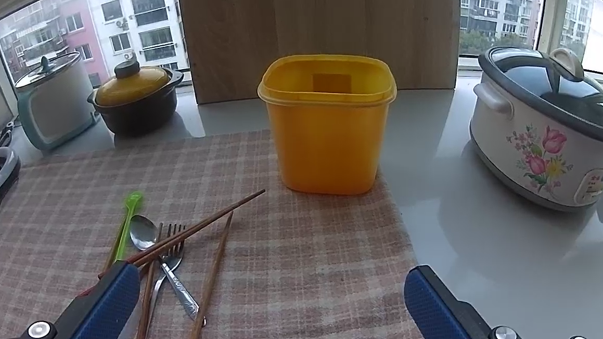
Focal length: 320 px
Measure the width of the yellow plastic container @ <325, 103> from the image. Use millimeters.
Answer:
I'd put it at 121 millimeters.
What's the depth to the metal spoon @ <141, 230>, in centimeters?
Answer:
Around 35.7 centimeters.
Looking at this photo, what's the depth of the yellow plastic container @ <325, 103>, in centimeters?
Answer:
It's 29.7 centimeters away.
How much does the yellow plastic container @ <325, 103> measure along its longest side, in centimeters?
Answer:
I'd put the yellow plastic container @ <325, 103> at 17.4 centimeters.
